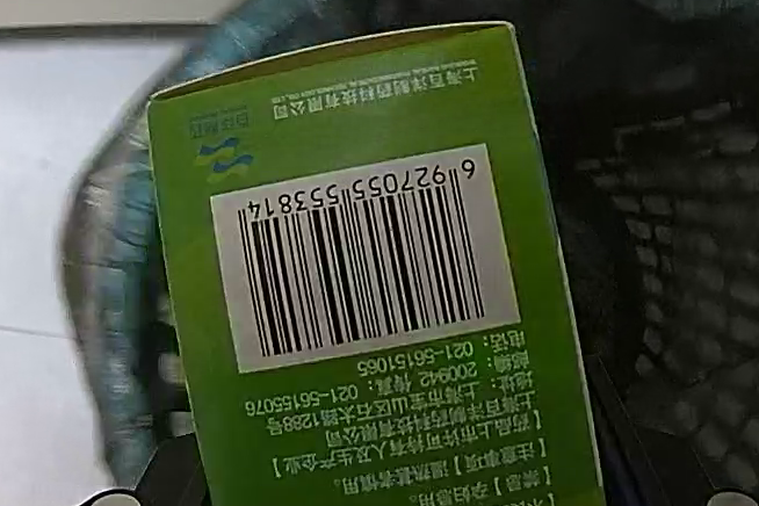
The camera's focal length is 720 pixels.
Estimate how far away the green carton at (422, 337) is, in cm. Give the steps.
True span: about 4.3 cm
Opposite edges: (187, 383), (571, 309)
Span in the image = sqrt((571 - 187)^2 + (383 - 309)^2) = 391 px
Distance from the camera = focal length * true span / span in the image = 720 * 4.3 / 391 = 7.9 cm
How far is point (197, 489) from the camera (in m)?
0.079
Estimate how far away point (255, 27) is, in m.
0.202
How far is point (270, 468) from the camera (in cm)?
7.4
